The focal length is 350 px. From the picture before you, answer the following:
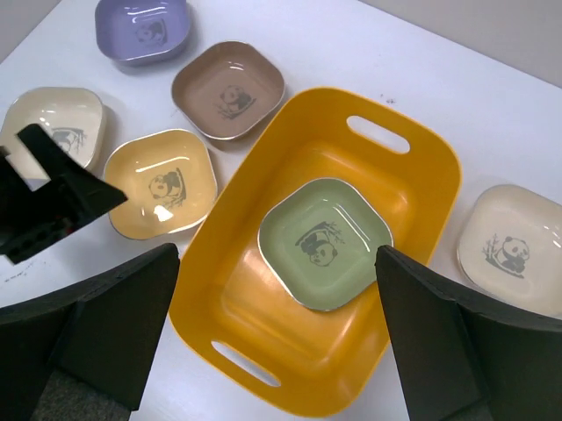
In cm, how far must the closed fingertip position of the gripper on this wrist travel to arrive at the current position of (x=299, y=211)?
30.2

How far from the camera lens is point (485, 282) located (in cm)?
42.8

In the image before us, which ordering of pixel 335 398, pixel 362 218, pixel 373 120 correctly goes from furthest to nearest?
pixel 362 218, pixel 373 120, pixel 335 398

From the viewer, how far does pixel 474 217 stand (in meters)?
0.451

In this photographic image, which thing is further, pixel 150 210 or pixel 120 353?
pixel 150 210

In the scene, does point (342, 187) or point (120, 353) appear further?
point (342, 187)

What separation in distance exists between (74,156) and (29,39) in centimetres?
24.3

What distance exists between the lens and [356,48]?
21.04 inches

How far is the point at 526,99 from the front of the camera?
1.635ft

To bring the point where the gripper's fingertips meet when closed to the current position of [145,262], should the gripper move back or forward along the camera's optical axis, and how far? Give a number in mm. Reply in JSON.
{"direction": "back", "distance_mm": 32}

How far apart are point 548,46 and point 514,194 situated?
207 mm

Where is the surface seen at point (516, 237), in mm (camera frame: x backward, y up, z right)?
(-441, -38, 295)

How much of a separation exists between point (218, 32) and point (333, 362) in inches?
20.30

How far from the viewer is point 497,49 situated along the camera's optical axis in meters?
0.504

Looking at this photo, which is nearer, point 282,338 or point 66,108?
point 282,338

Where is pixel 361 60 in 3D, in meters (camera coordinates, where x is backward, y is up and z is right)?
(-0.528, 0.226, 0.112)

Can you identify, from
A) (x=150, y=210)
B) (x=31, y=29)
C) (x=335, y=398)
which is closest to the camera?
(x=335, y=398)

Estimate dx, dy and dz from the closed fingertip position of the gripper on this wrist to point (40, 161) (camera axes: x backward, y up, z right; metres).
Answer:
(-0.151, 0.060, -0.213)

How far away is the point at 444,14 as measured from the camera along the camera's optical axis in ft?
1.645

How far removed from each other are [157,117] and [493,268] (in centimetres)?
50.8

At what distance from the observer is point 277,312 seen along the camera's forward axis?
426mm

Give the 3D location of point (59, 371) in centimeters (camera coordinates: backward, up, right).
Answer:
(-7.3, -3.5, -4.9)

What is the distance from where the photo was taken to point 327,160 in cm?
48.1

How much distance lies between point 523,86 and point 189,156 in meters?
0.502

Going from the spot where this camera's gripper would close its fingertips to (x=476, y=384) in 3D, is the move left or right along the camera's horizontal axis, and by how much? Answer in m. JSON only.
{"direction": "right", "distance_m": 0.044}

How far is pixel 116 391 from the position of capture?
97 mm

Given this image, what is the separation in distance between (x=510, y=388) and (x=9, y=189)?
361 mm
